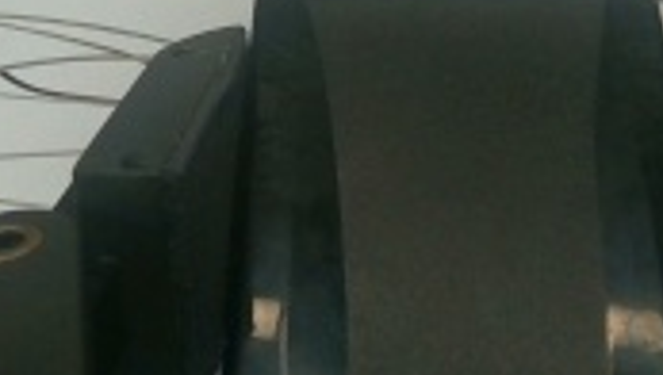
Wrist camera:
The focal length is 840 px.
- Guess how far pixel (626, 158) is from the lens.
- approx. 84 millimetres
- Need depth of the dark eraser at pixel (457, 273) from the camera.
- approx. 79 millimetres
- How far does the camera sit from pixel (415, 17)?
- approx. 93 millimetres
- Pixel (519, 197) is how far from the camera?
- approx. 82 millimetres
